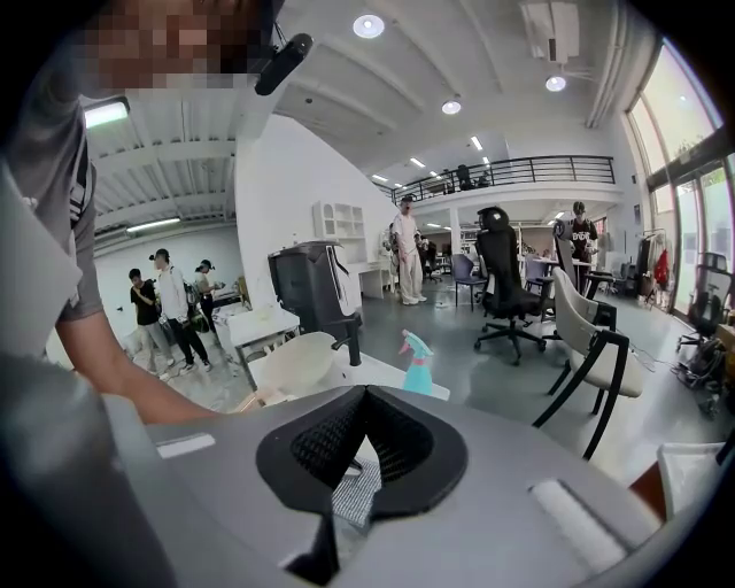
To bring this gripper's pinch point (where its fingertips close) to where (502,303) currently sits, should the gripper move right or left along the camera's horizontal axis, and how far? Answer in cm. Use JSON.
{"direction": "right", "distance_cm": 108.0}

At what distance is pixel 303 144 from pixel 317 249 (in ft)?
8.59

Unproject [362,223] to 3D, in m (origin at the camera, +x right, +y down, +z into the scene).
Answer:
(-0.097, -1.579, 3.402)

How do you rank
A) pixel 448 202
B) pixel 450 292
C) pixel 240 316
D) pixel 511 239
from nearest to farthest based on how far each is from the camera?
pixel 511 239 < pixel 240 316 < pixel 450 292 < pixel 448 202

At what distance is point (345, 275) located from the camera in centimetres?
188.5

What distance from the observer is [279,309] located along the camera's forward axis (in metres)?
1.38

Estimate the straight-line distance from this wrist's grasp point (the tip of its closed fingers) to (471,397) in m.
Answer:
1.23

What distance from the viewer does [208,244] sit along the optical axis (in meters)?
3.37

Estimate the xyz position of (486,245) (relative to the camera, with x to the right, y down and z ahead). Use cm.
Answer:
(99.4, -45.8, 125.0)

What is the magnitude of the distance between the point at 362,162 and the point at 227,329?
7.92 m

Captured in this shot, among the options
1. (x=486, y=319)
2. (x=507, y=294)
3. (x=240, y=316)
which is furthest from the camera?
(x=486, y=319)

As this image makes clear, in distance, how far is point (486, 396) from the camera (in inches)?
36.10

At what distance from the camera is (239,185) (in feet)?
4.46

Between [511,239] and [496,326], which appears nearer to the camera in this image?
[511,239]

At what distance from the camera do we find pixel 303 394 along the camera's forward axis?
0.55 metres

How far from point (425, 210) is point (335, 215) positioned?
4178 mm

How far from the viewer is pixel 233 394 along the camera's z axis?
147.9 cm

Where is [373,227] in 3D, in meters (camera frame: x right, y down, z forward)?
(0.157, -1.680, 3.870)

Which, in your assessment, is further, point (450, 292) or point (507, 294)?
point (450, 292)

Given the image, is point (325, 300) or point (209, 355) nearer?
point (325, 300)

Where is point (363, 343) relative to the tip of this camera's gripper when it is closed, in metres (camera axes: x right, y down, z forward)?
(-0.032, 0.430, 1.772)

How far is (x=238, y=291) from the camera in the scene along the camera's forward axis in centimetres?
279.6

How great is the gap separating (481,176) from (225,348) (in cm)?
764.9

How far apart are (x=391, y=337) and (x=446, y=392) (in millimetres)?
1516

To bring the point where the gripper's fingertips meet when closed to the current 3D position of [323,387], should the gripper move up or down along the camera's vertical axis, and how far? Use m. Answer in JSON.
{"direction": "down", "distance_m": 0.280}

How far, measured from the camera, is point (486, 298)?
1358 mm

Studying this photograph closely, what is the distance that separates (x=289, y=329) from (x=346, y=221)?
2601mm
